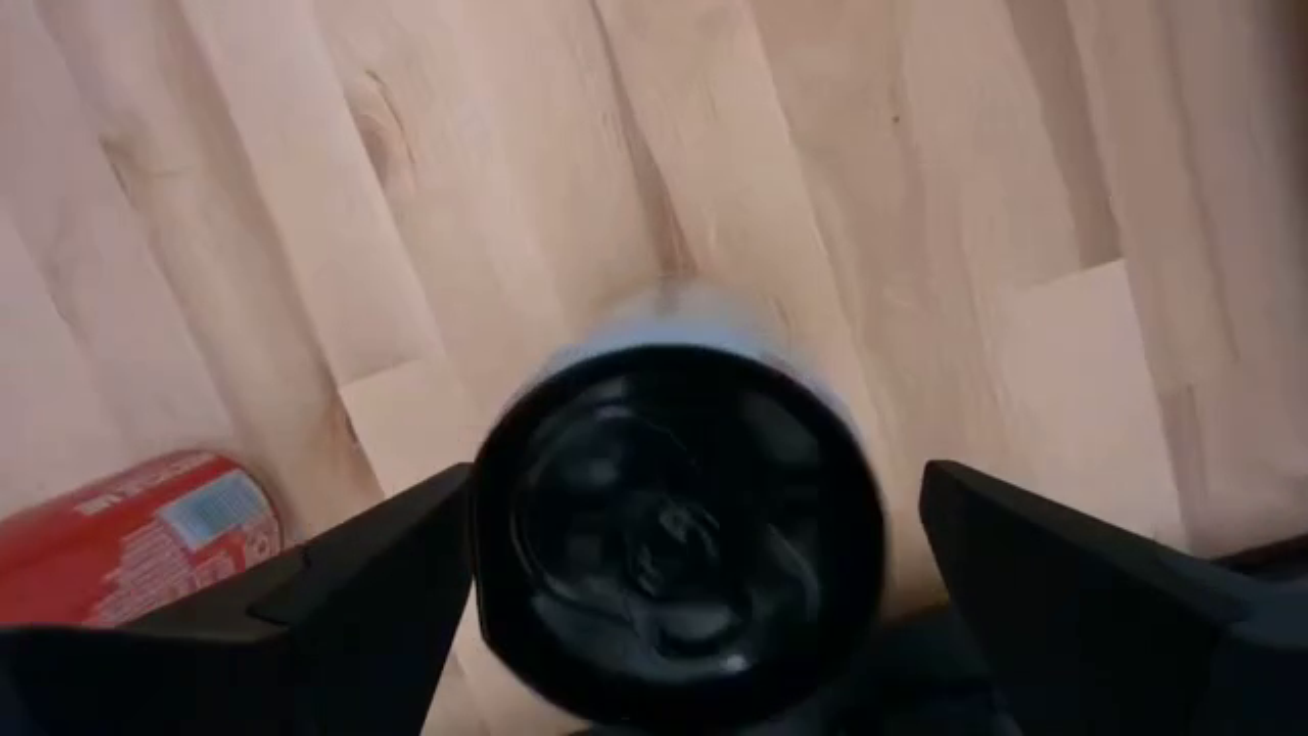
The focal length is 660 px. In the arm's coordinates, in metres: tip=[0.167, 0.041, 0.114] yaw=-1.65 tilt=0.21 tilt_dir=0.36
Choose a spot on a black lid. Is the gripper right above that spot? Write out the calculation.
Black lid: at (679, 512)
Where the gripper would land: (713, 482)
Error right in the picture ≈ -0.005 m
Error up in the picture ≈ 0.004 m
Picture right, in the arm's axes = (cos(yaw), sin(yaw)) = (cos(-1.65), sin(-1.65)) = (-0.079, -0.997)
Picture up, in the arm's axes = (-sin(yaw), cos(yaw)) = (0.997, -0.079)
Move = error right × picture right + error up × picture up = -0.005 × (-0.079, -0.997) + 0.004 × (0.997, -0.079) = (0.004, 0.005) m
Target = tip + move = (0.167, 0.041) + (0.004, 0.005) = (0.171, 0.046) m
Length of the move = √(0.004² + 0.005²) = 0.006 m
Lined up (within 0.02 m)? 0.006 < 0.02, so yes
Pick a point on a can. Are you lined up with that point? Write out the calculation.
Can: at (166, 528)
Where the gripper would land: (713, 482)
Error right in the picture ≈ -0.171 m
Error up in the picture ≈ -0.048 m
Picture right, in the arm's axes = (cos(yaw), sin(yaw)) = (cos(-1.65), sin(-1.65)) = (-0.079, -0.997)
Picture up, in the arm's axes = (-sin(yaw), cos(yaw)) = (0.997, -0.079)
Move = error right × picture right + error up × picture up = -0.171 × (-0.079, -0.997) + (-0.048) × (0.997, -0.079) = (-0.034, 0.174) m
Target = tip + move = (0.167, 0.041) + (-0.034, 0.174) = (0.133, 0.215) m
Length of the move = √((-0.034)² + 0.174²) = 0.177 m
Lined up (within 0.02 m)? 0.177 ≥ 0.02, so no
